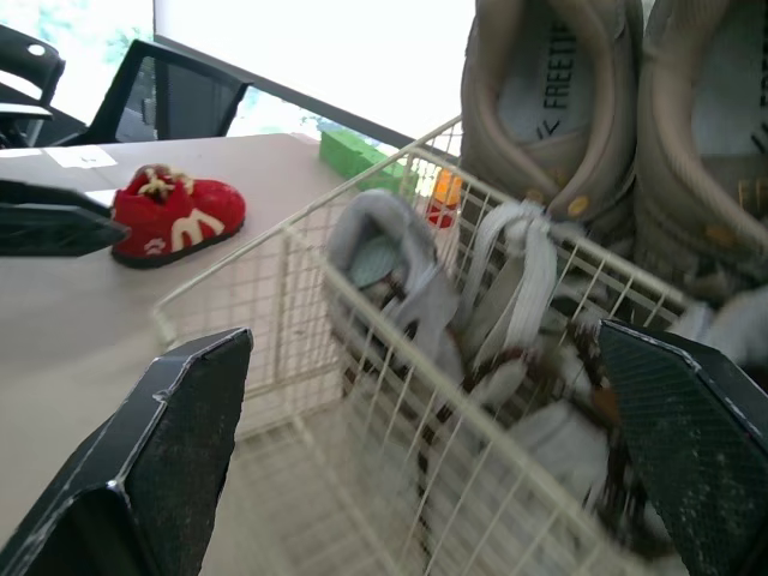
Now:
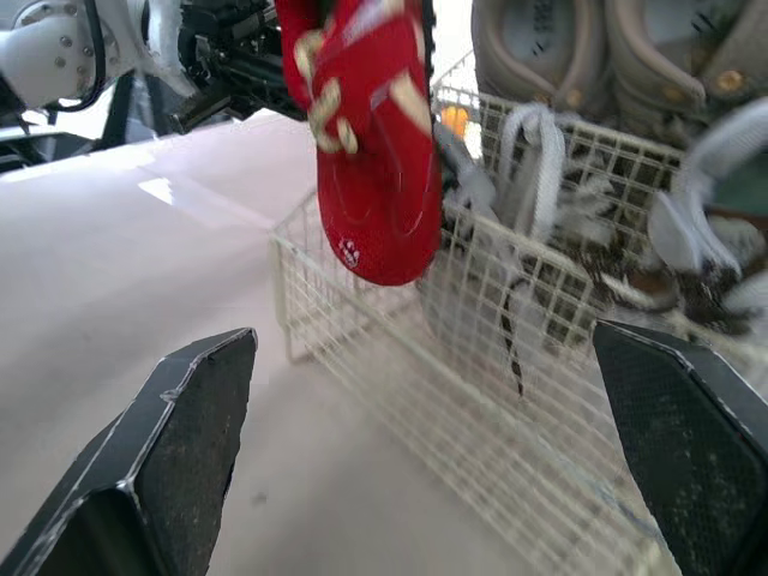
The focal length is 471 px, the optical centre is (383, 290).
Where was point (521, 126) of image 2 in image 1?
[503, 230]
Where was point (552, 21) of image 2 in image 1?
[567, 98]
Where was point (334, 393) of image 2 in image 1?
hidden
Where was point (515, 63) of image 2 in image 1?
[510, 143]
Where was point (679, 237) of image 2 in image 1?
hidden
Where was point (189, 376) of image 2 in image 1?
on the gripper
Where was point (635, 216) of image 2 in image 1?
hidden
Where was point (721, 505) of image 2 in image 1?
on the gripper
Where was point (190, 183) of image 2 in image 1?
hidden
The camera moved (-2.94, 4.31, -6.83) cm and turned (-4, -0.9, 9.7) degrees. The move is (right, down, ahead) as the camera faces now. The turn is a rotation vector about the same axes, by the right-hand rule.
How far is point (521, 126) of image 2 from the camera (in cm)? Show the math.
Same point in image 1: (503, 230)
Lens distortion: small
Corrected for the turn = (503, 230) rotated by (4, 0.9, -9.7) degrees = (498, 176)
Parallax in y = 176 - 126 = 50 px
Pixels from centre = 176 - 290 = -114 px
Depth = (focal length · move down - pixels from centre · move ahead) / parallax = (471 · 4.31 - (-114) · (-6.83)) / 50 = (2030.01 - 778.62) / 50 = 1251.39 / 50 = 25.0 cm
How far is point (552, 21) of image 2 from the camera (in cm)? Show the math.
Same point in image 1: (567, 98)
Lens distortion: small
Corrected for the turn = (567, 98) rotated by (4, 0.9, -9.7) degrees = (543, 27)
Parallax in x = 543 - 552 = -9 px, too small to triangulate
Estimated depth ≈ 24.9 cm
